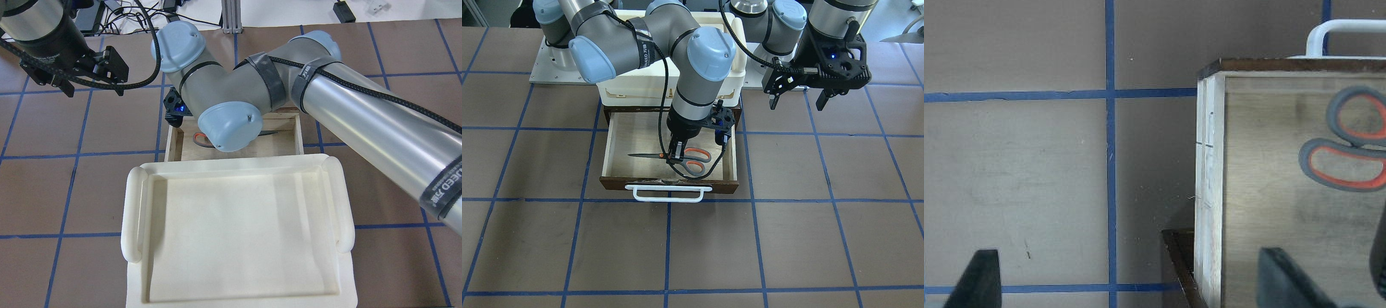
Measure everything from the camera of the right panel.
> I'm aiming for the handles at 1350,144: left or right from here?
Right.
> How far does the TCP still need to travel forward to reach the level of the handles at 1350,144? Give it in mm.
222 millimetres.
